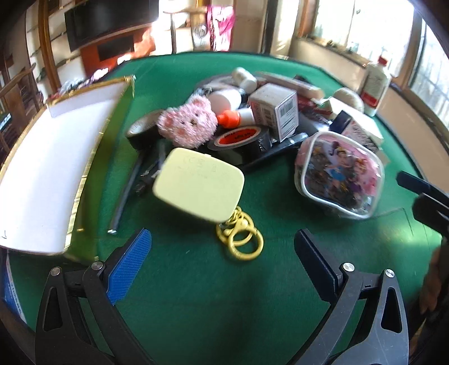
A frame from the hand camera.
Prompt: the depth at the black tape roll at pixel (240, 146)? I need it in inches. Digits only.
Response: 5.6

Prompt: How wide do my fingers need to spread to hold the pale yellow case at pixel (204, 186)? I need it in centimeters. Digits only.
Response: 4.3

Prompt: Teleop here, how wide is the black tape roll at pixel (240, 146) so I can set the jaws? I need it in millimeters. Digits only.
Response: 50

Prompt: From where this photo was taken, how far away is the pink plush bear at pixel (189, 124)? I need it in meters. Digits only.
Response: 0.152

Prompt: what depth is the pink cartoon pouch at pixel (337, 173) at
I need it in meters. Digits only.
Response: 0.125

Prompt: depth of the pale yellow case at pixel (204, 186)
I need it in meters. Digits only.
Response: 0.119

